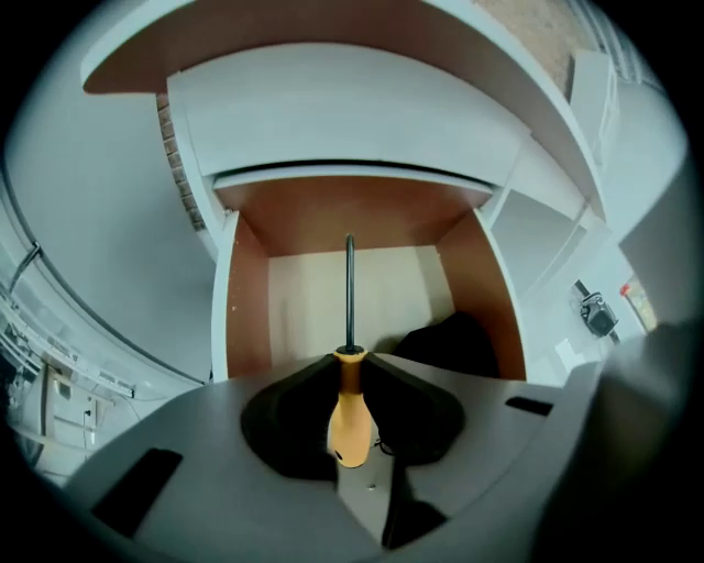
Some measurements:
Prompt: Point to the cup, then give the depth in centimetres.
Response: I can't find the cup in this picture.

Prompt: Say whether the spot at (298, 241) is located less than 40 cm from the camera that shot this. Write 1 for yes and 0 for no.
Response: 1

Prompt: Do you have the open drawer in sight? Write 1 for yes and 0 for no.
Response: 1

